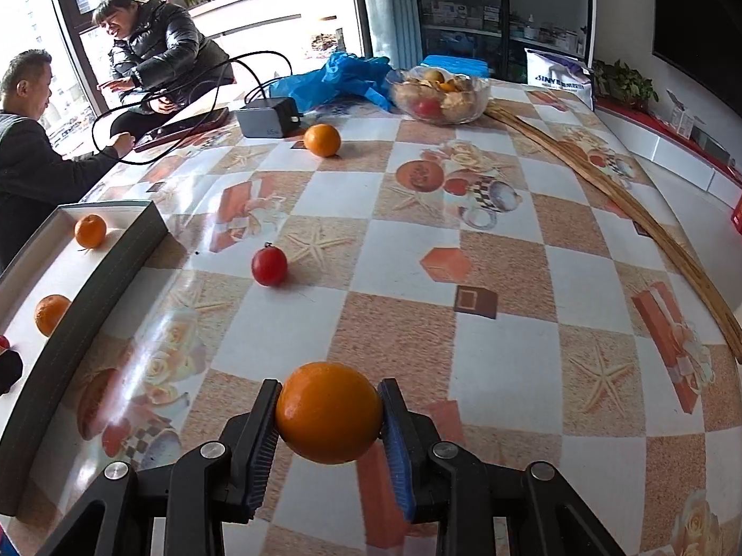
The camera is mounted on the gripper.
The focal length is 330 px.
* **width (the small red tomato-like fruit at (x=268, y=265)):** 2.3 cm
* **range to the small red tomato-like fruit at (x=268, y=265):** 19.0 cm
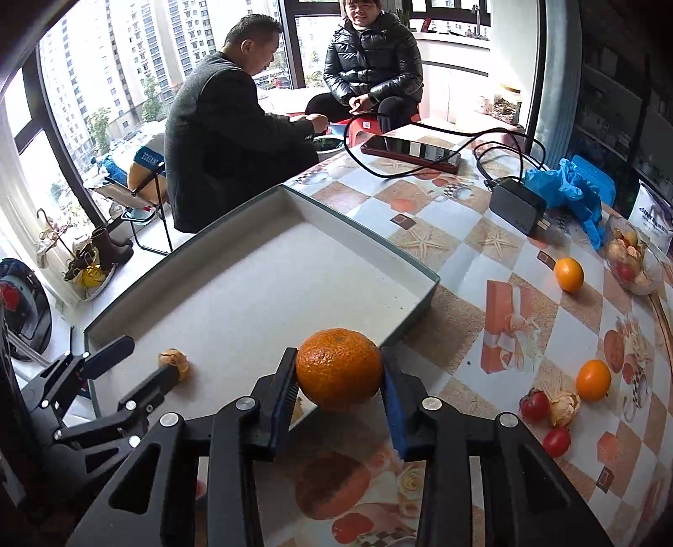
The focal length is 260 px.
* **width (the large orange mandarin at (x=340, y=367)):** 3.4 cm
* **range to the wrinkled fruit at (x=533, y=407):** 12.6 cm
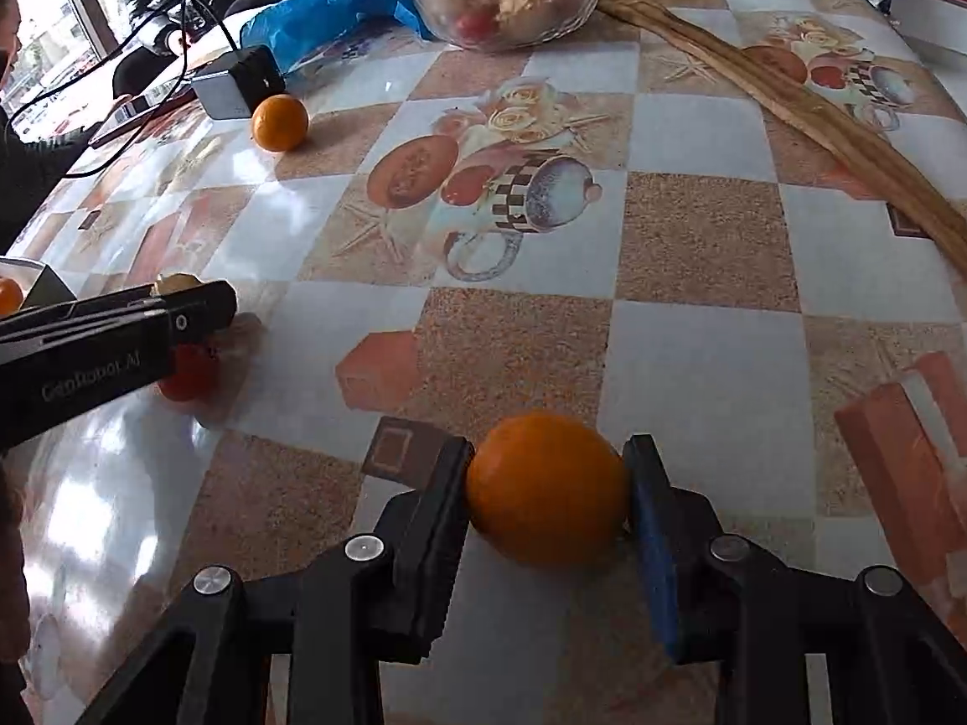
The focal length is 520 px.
* **width (the orange at (x=545, y=479)):** 3.1 cm
* **range to the orange at (x=545, y=479):** 9.1 cm
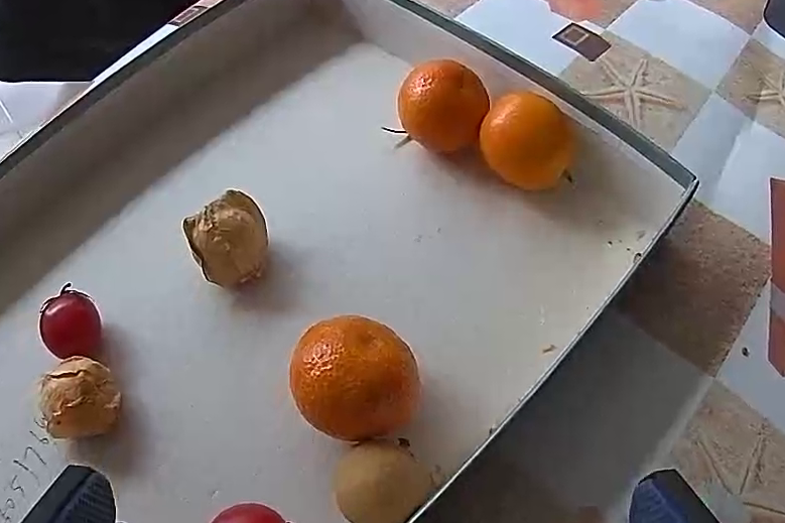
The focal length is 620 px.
* **range to the orange at (x=353, y=375):** 16.9 cm
